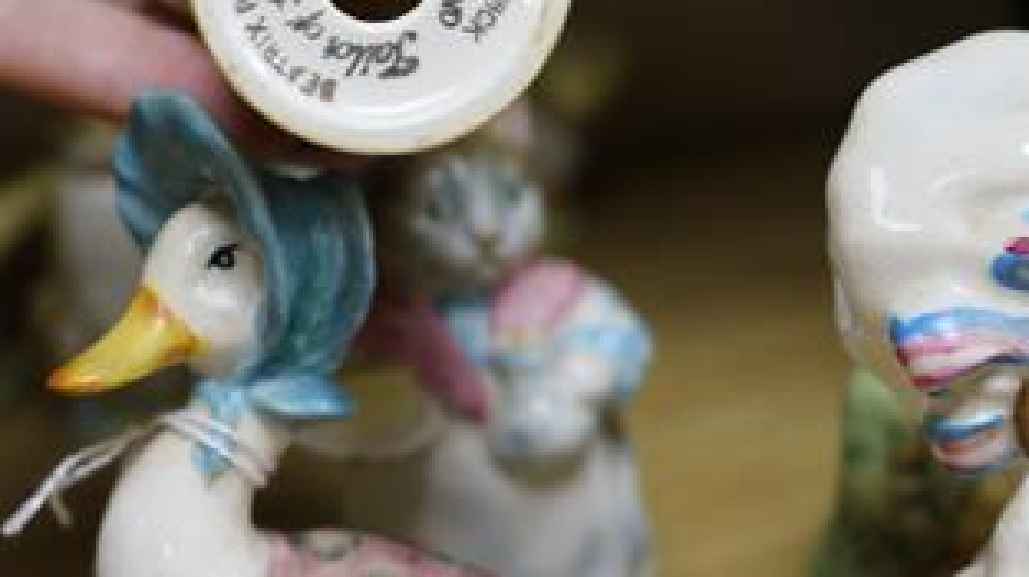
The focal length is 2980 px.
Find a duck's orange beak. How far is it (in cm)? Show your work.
Location: (130, 351)
Edges: (54, 390), (183, 321)
Size in the image = √((183 - 54)² + (390 - 321)²) = 146 px
Physical size ≈ 1.6 cm
Depth = focal length · physical size / size in the image = 2980 · 1.6 / 146 = 32.7 cm
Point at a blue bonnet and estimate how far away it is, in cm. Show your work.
Location: (288, 252)
Edges: (159, 90), (351, 410)
Size in the image = √((351 - 159)² + (410 - 90)²) = 373 px
Physical size ≈ 4.1 cm
Depth = focal length · physical size / size in the image = 2980 · 4.1 / 373 = 32.8 cm
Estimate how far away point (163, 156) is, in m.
0.330
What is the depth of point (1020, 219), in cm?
29.8
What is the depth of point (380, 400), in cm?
37.6
